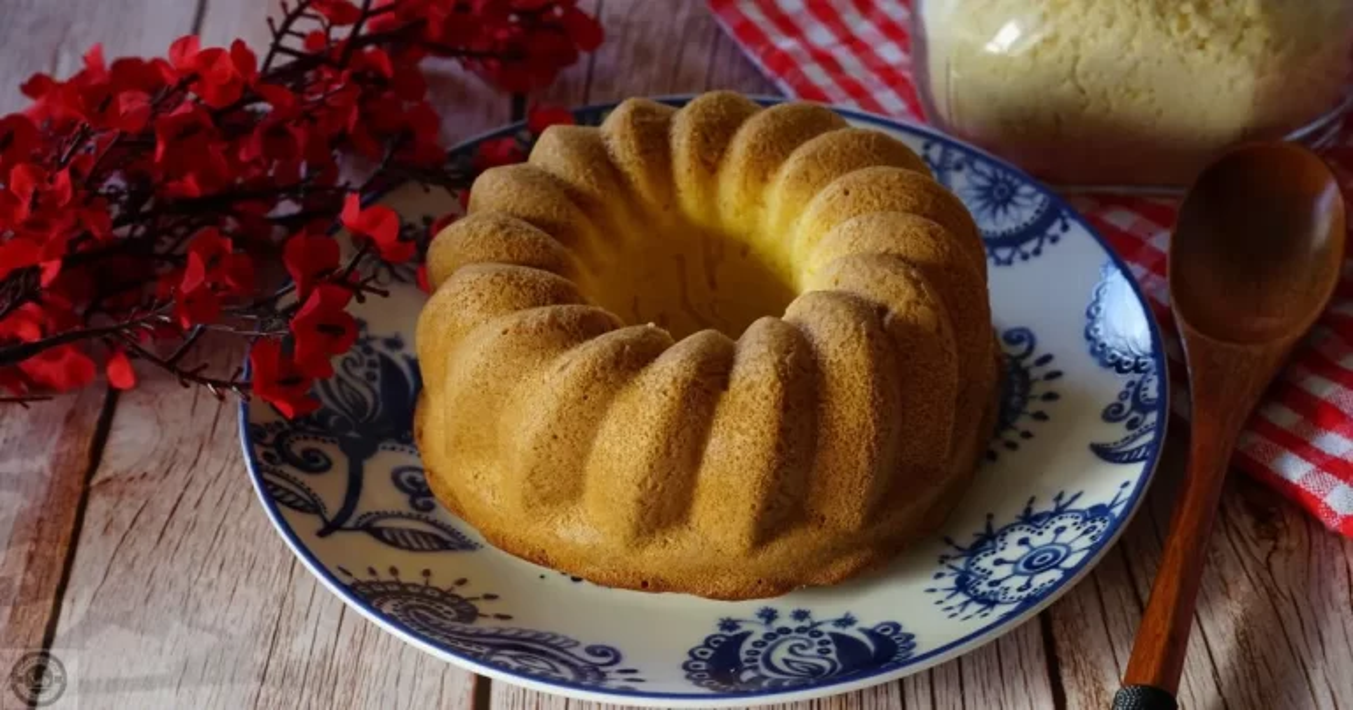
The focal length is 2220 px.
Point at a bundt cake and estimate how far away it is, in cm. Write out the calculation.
Position in the image: (707, 351)
Endpoints: (421, 372), (987, 330)
Span in pixels = √((987 - 421)² + (372 - 330)²) = 568 px
Actual span ≈ 16.5 cm
Depth = focal length × actual span / span in pixels = 2220 × 16.5 / 568 = 64.5 cm
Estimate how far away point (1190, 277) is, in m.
0.728
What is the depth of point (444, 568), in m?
0.652
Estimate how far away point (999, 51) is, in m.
0.759
